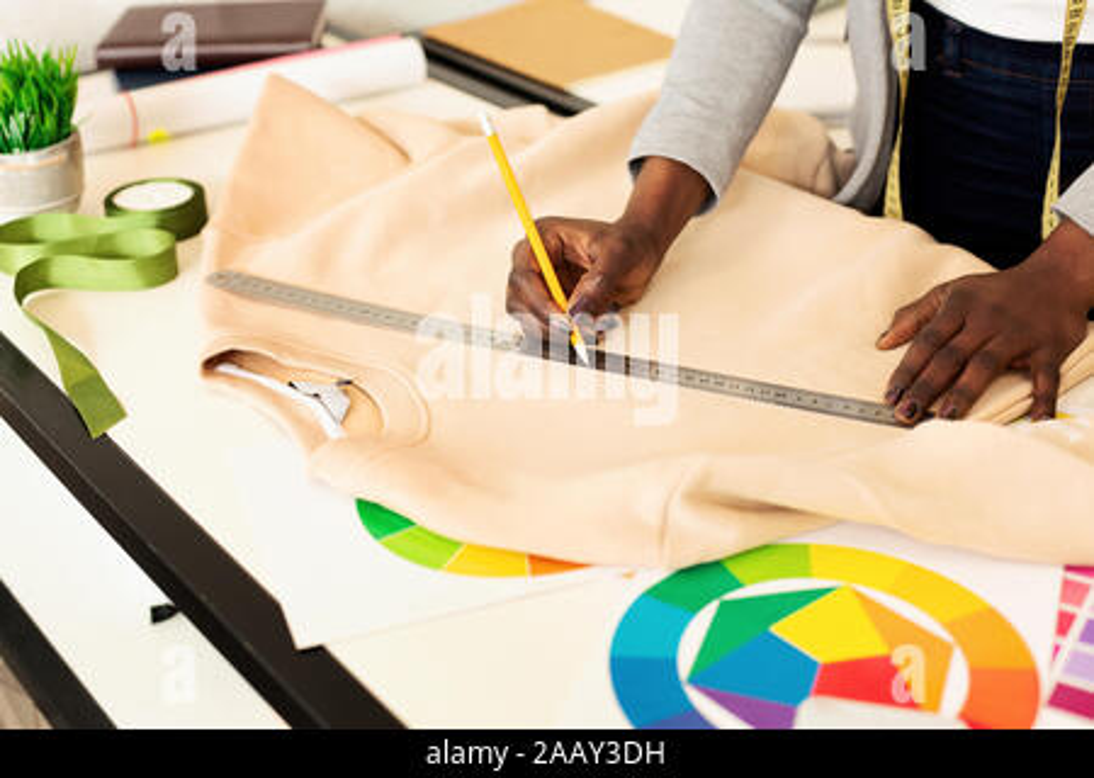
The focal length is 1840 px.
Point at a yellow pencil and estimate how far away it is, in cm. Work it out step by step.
Pixel: (533, 234)
Edges: (482, 115), (587, 363)
Size in the image = √((587 - 482)² + (363 - 115)²) = 269 px
Actual size ≈ 17.4 cm
Distance from the camera = focal length × actual size / size in the image = 1840 × 17.4 / 269 = 119.0 cm
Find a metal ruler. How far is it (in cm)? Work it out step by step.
Pixel: (514, 344)
Edges: (207, 280), (893, 416)
Size in the image = √((893 - 207)² + (416 - 280)²) = 699 px
Actual size ≈ 46.4 cm
Distance from the camera = focal length × actual size / size in the image = 1840 × 46.4 / 699 = 122.1 cm
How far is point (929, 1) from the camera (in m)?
1.313
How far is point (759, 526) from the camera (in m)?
1.027
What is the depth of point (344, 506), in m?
1.065
